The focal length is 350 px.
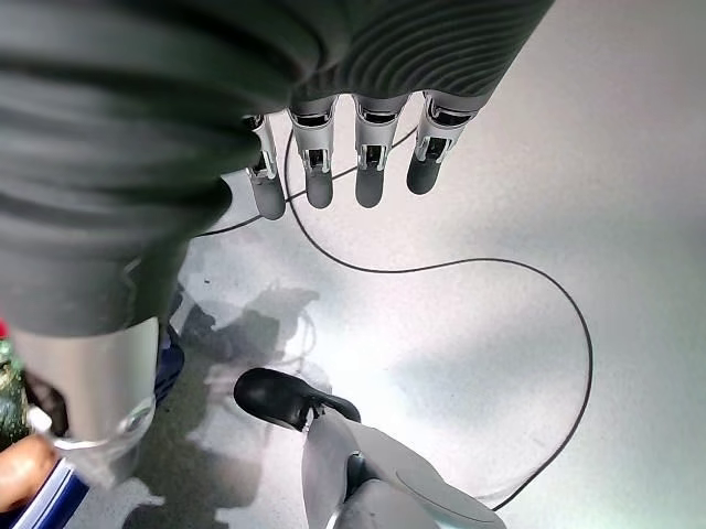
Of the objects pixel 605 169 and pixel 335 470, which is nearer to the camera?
pixel 335 470

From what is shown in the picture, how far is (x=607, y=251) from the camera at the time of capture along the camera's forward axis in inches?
23.94

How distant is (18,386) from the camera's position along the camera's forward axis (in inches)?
12.16

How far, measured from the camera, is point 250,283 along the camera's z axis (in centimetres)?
54.4

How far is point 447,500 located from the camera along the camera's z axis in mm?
212

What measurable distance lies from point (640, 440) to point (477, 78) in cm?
70.7

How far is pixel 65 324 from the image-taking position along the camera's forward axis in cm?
5.9

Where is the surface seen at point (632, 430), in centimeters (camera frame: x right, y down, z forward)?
(46.1, 23.2, 54.8)

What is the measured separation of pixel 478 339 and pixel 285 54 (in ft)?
1.874

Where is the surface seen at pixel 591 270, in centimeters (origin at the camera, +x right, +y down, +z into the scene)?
(43.2, -1.9, 59.9)

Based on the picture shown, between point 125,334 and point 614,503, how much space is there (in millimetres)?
728

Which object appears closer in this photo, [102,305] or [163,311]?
[102,305]

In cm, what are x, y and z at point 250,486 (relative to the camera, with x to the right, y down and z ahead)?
(-12.2, 28.9, 49.6)

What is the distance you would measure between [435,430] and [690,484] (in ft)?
1.388

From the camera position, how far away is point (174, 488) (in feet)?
1.616

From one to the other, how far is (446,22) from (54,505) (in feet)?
1.199

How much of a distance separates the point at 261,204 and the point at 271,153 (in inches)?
1.16

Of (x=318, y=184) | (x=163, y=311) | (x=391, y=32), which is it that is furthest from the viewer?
(x=318, y=184)

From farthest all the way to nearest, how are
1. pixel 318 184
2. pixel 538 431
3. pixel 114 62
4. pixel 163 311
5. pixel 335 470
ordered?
pixel 538 431, pixel 335 470, pixel 318 184, pixel 163 311, pixel 114 62

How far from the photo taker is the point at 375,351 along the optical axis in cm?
54.0

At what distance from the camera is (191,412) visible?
0.509 m

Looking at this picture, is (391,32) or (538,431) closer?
(391,32)

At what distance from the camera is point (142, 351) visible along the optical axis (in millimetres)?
78
